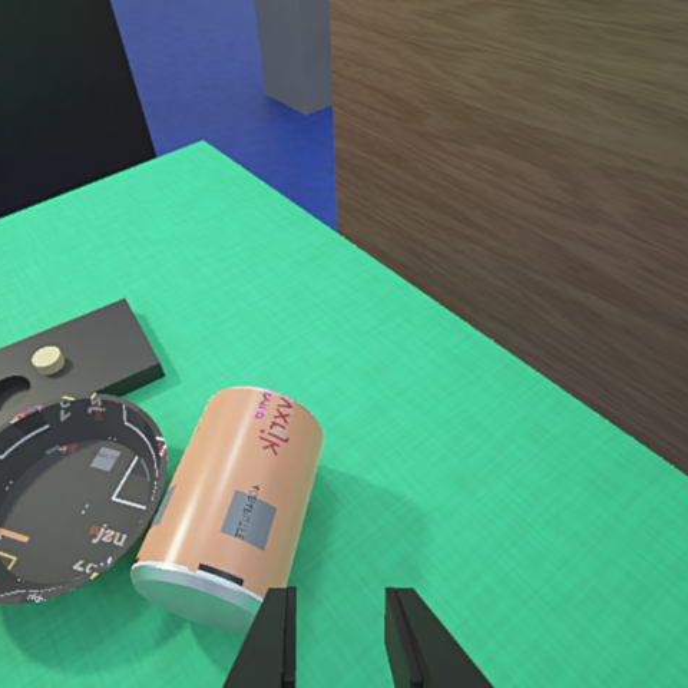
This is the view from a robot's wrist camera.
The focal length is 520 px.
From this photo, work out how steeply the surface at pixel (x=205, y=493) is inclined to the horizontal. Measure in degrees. 7°
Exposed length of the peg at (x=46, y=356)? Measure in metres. 0.01 m
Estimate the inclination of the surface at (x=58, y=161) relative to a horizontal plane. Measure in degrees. 90°
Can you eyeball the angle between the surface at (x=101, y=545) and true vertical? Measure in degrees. 90°
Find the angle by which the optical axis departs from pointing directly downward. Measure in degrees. 43°
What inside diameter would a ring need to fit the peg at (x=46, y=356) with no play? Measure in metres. 0.02 m
